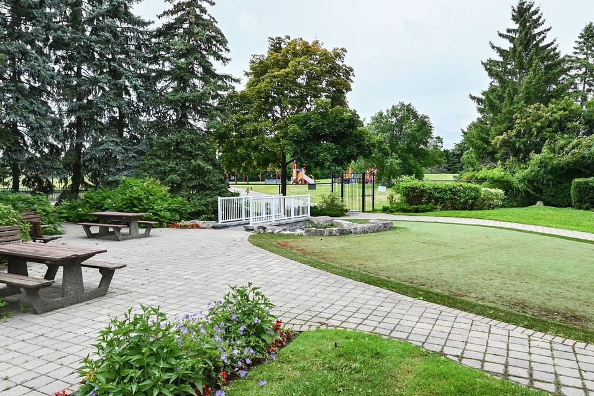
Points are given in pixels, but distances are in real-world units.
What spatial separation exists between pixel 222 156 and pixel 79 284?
1293 centimetres

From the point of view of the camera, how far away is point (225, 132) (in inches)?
659

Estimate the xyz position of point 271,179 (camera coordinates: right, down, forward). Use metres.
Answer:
(-3.83, -2.66, 55.98)

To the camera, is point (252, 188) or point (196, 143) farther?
point (252, 188)

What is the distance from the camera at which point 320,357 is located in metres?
3.08

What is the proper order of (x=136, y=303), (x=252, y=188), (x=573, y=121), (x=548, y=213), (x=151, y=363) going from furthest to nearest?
(x=252, y=188)
(x=573, y=121)
(x=548, y=213)
(x=136, y=303)
(x=151, y=363)

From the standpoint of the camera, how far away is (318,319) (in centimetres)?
424

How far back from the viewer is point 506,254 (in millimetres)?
8151

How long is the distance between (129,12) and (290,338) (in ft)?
60.5

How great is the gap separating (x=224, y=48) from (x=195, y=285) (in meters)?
14.5

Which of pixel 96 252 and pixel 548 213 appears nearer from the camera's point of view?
pixel 96 252

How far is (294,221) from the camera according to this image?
14035 mm

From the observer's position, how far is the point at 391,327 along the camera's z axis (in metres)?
3.98

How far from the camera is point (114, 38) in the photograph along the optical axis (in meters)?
16.7

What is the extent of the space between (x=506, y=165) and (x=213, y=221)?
1939cm

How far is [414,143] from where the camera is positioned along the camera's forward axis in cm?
3772

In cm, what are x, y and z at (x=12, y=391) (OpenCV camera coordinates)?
(-202, 137, 267)

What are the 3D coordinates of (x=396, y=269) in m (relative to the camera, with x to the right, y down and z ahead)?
(1.76, 1.27, 6.72)

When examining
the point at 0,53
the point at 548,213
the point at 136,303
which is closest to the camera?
the point at 136,303

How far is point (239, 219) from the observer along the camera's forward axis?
13.6 meters

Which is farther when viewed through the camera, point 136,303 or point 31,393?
point 136,303

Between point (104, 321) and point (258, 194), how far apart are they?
9871mm

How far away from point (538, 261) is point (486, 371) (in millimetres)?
5507
